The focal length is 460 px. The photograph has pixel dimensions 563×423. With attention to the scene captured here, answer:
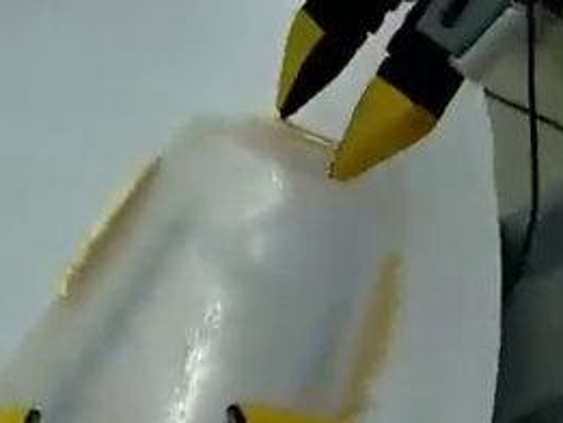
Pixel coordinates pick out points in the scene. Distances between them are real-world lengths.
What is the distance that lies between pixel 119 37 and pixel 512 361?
0.395 m

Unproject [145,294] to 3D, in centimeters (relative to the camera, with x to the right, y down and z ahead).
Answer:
(-6.9, 4.3, 22.5)

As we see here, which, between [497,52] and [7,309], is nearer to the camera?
[497,52]

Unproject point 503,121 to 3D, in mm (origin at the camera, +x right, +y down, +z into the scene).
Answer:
(1029, -375, 1863)

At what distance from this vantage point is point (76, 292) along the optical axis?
216mm

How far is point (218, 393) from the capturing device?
0.668ft

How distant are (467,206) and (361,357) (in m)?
0.147

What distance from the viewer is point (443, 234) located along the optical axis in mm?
295

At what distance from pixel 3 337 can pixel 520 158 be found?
6.458ft

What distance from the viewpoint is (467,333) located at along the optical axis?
253mm

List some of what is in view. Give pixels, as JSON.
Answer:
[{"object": "clear container", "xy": [212, 320]}]

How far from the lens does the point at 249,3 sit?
429mm

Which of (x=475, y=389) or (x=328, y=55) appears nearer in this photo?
(x=328, y=55)

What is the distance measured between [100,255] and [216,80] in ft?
0.565

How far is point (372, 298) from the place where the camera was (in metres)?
0.254

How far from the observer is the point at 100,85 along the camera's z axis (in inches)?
12.39

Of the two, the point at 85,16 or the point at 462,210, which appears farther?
the point at 85,16

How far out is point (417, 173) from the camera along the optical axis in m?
0.324
